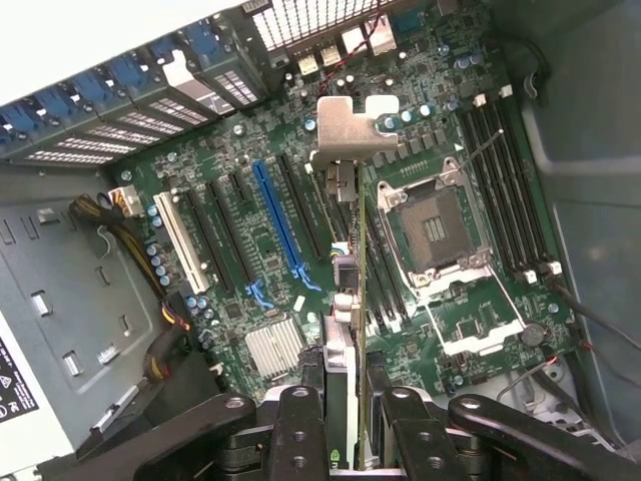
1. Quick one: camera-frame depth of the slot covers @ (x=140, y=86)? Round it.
20 centimeters, roughly.
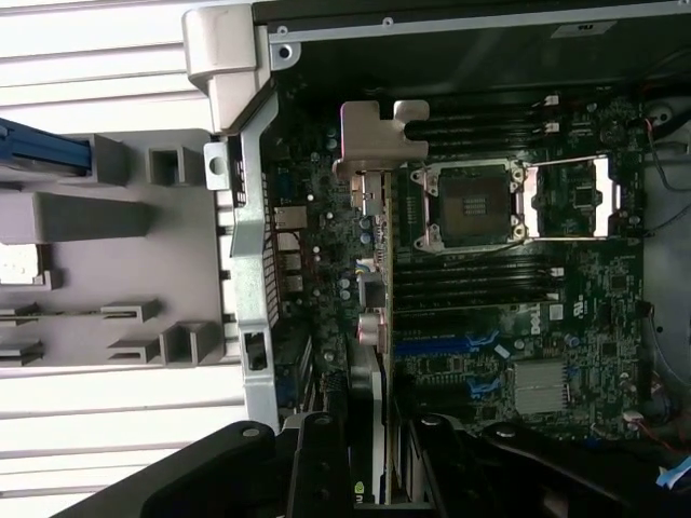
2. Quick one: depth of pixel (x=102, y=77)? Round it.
37 centimeters, roughly.
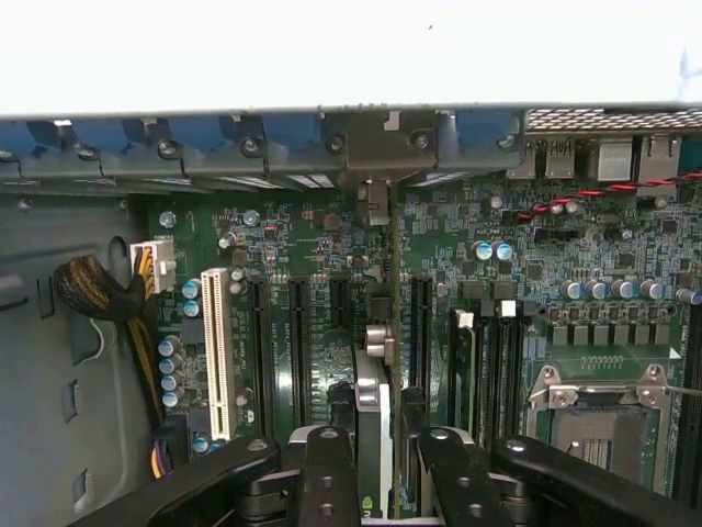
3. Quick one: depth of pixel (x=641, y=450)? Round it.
23 centimeters, roughly.
